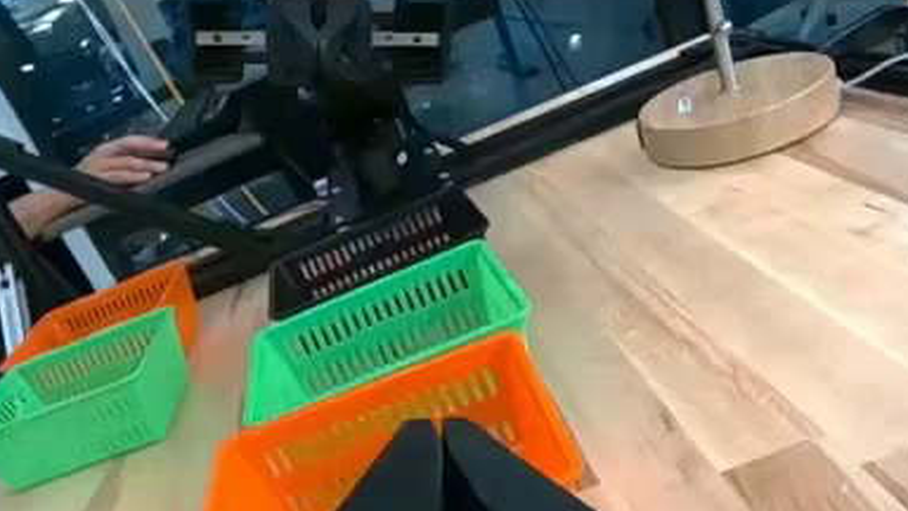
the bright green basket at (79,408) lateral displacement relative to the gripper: Left 20.5 cm
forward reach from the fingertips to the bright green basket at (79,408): 35.6 cm
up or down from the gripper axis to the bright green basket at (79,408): Down
